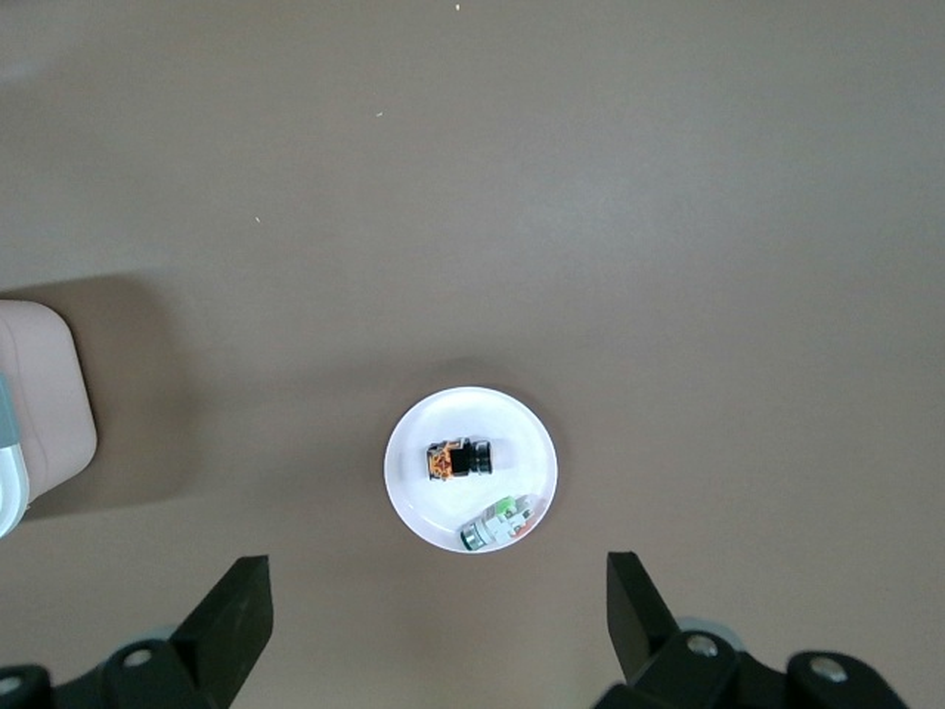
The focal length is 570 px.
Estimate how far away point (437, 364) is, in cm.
61.2
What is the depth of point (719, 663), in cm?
9.9
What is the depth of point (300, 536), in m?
0.644
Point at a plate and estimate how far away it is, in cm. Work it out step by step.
Position in the image: (434, 508)
Endpoints: (384, 470), (555, 470)
Apparent size = 555 - 384 = 171 px
Actual size ~ 18.3 cm
Distance = focal length * actual size / apparent size = 570 * 18.3 / 171 = 61.0 cm
